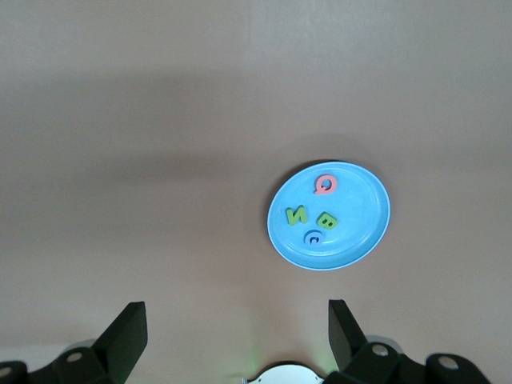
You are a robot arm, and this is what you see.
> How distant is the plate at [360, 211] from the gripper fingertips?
16 inches
